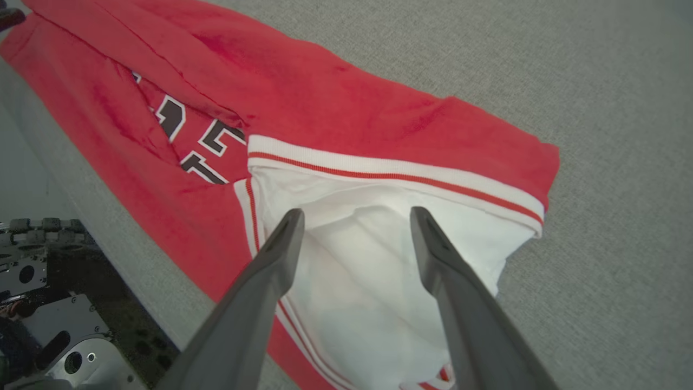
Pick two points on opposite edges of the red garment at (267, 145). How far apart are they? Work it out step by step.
Actual span ≈ 16.4 cm
Endpoints: (209, 295), (307, 42)
Apparent span = √((307 - 209)² + (295 - 42)²) = 271 px
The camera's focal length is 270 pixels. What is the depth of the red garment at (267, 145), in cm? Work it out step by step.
Depth = focal length × actual span / apparent span = 270 × 16.4 / 271 = 16.3 cm
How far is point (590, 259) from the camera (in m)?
0.148
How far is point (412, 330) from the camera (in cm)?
12.3
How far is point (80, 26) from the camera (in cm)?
19.0
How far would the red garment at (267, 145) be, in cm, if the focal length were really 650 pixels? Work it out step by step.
Depth = focal length × actual span / apparent span = 650 × 16.4 / 271 = 39.3 cm
